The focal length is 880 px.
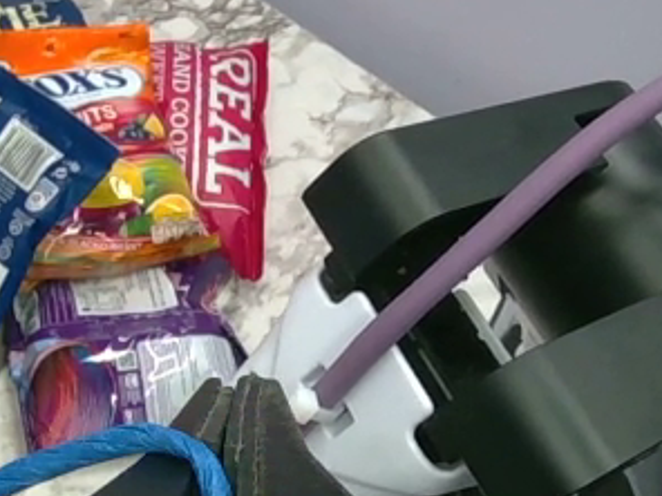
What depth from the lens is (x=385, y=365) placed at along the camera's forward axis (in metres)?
0.199

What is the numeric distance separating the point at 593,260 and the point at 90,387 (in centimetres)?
32.3

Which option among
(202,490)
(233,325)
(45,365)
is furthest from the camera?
(233,325)

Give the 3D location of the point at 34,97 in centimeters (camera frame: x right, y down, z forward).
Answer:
(-16.0, -8.1, 46.8)

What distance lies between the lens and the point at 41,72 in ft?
1.728

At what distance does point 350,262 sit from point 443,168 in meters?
0.030

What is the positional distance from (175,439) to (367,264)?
9.9 cm

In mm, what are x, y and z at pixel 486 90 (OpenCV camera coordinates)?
(134, -136, 781)

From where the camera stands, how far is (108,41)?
0.560m

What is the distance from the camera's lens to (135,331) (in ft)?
1.621

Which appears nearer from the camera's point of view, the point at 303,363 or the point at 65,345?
the point at 303,363

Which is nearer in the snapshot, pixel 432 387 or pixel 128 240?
pixel 432 387

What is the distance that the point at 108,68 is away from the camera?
547 millimetres

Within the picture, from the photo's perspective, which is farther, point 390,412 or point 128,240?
point 128,240

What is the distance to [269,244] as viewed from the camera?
61.7 centimetres

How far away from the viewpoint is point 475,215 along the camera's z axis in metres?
0.206

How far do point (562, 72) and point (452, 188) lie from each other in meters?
0.578

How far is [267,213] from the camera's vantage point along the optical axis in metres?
0.633

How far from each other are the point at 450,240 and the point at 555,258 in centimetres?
3.8

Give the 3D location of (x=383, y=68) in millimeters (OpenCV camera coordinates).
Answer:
(46, -162, 806)

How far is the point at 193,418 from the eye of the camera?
0.122 meters

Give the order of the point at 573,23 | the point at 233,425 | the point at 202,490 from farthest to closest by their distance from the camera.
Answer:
the point at 573,23, the point at 233,425, the point at 202,490

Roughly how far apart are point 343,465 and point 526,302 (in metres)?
0.075
